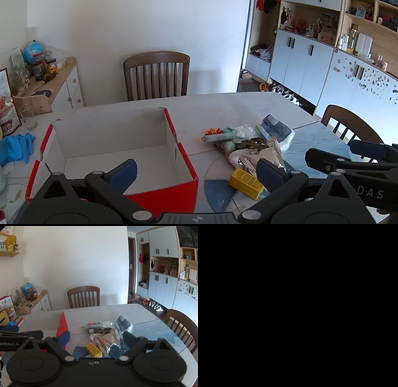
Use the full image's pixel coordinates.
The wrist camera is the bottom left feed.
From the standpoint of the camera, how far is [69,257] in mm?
1081

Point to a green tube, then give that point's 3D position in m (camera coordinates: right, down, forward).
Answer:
[89,326], at (-0.040, 0.080, 0.456)

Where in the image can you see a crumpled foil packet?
[109, 341]

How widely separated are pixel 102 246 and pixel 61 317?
119.2cm

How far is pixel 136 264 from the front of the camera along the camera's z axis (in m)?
2.635

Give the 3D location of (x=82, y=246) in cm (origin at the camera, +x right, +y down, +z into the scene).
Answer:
(-20.4, -88.5, 103.9)

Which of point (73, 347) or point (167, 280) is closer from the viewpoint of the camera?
point (73, 347)

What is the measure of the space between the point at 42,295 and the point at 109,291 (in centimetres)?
100.9

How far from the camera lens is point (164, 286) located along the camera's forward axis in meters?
1.798

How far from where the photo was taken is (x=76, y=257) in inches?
43.29

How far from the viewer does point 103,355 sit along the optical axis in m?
0.339

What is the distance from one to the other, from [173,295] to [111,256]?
5.379 ft

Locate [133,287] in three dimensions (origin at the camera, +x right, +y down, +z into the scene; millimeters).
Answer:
(1336, -848, 3103)

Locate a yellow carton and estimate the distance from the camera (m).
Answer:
(93, 350), 0.329 m

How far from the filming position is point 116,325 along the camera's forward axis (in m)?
0.509

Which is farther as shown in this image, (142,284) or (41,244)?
(142,284)

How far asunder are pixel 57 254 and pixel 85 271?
490 mm

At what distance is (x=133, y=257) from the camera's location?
2622mm

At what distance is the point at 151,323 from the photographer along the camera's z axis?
0.502m

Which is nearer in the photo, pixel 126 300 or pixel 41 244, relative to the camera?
pixel 41 244

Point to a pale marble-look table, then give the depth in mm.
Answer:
(123, 311), 649 mm
